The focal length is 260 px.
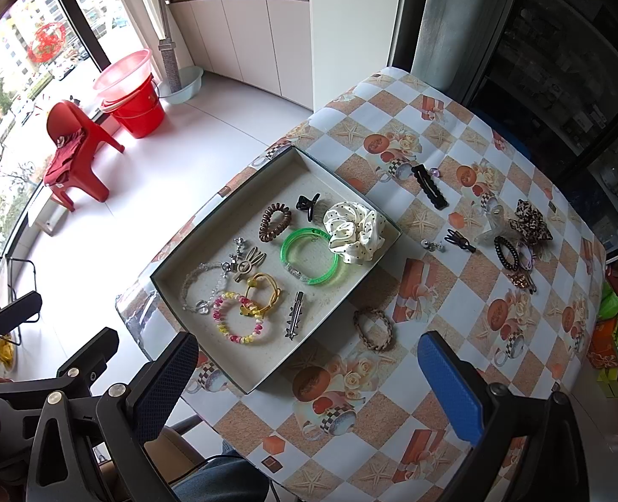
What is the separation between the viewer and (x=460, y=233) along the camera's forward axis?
36.7cm

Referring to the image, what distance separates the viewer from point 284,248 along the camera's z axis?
13.69 inches

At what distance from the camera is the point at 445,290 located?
1.116 ft

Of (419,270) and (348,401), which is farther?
(419,270)

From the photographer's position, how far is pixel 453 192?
39.2cm

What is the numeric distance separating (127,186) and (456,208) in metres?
1.424

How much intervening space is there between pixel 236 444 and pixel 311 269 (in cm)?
27.3

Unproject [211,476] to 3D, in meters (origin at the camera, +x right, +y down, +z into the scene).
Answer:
(-0.150, 0.345, 0.268)

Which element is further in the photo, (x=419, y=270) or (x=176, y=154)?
(x=176, y=154)

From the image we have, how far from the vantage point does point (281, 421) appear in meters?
0.291

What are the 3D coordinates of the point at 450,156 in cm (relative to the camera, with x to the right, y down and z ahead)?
(26.5, -18.0, 41.9)

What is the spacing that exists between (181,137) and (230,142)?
0.316 m

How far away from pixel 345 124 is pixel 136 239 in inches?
41.11

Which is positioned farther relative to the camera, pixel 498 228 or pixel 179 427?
pixel 179 427

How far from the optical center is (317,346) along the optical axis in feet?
1.063

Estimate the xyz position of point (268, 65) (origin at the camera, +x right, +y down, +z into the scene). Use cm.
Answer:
(-18.2, -85.7, 98.0)

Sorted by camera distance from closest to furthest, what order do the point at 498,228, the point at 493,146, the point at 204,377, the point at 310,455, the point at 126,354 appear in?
1. the point at 310,455
2. the point at 204,377
3. the point at 498,228
4. the point at 493,146
5. the point at 126,354

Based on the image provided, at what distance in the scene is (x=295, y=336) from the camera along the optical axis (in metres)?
0.325

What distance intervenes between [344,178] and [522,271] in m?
0.348

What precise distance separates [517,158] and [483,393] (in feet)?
1.988

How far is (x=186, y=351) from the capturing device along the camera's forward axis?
9.6 cm

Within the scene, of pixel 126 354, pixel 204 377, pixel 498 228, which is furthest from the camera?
pixel 126 354

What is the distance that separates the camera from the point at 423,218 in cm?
37.9
